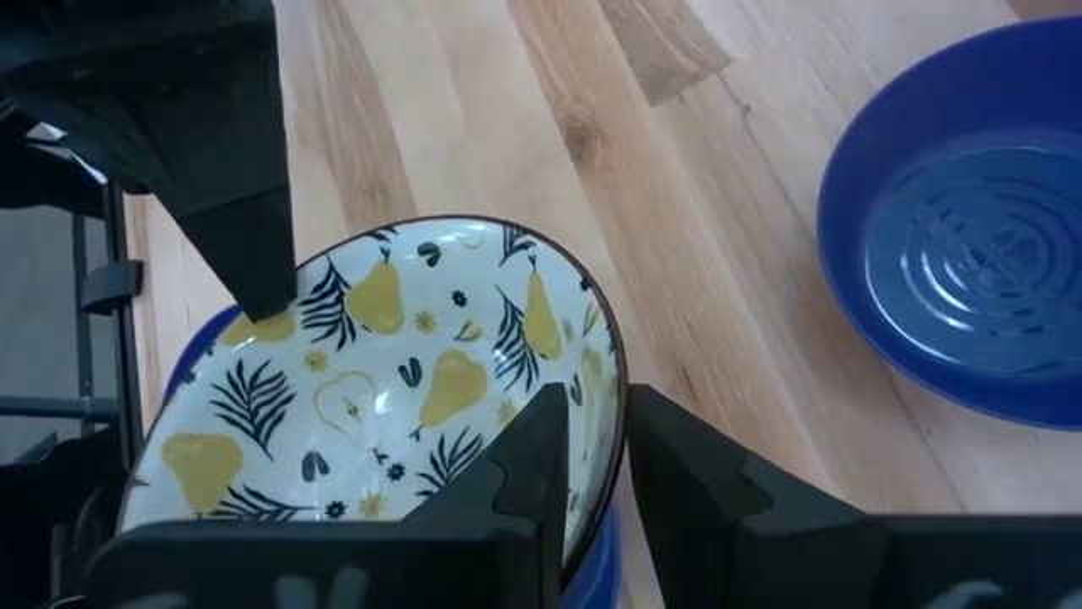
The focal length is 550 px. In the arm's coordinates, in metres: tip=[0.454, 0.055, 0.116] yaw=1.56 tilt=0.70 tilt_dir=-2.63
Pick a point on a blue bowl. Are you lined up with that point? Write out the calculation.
Blue bowl: pixel (952, 192)
Spot straight below the gripper: (605, 401)
Gap right in the picture ≈ 0.097 m
Gap up in the picture ≈ 0.077 m
Picture right, in the arm's axes = (cos(yaw), sin(yaw)) = (cos(1.56), sin(1.56)) = (0.011, 1.000)
Picture up, in the arm's axes = (-sin(yaw), cos(yaw)) = (-1.000, 0.011)
Move = gap right · picture right + gap up · picture up = 0.097 · (0.011, 1.000) + 0.077 · (-1.000, 0.011) = (-0.076, 0.098) m
Goal = tip + move = (0.454, 0.055) + (-0.076, 0.098) = (0.378, 0.153) m
Distance to move = √((-0.076)² + 0.098²) = 0.124 m
Lined up (within 0.02 m)? 0.124 ≥ 0.02, so no
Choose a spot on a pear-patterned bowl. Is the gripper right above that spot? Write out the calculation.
Pear-patterned bowl: pixel (344, 400)
Spot straight below the gripper: (605, 401)
Gap right in the picture ≈ -0.087 m
Gap up in the picture ≈ 0.003 m
Picture right, in the arm's axes = (cos(yaw), sin(yaw)) = (cos(1.56), sin(1.56)) = (0.011, 1.000)
Picture up, in the arm's axes = (-sin(yaw), cos(yaw)) = (-1.000, 0.011)
Move = gap right · picture right + gap up · picture up = -0.087 · (0.011, 1.000) + 0.003 · (-1.000, 0.011) = (-0.004, -0.087) m
Goal = tip + move = (0.454, 0.055) + (-0.004, -0.087) = (0.450, -0.032) m
Distance to move = √((-0.004)² + (-0.087)²) = 0.087 m
Lined up (within 0.02 m)? 0.087 ≥ 0.02, so no
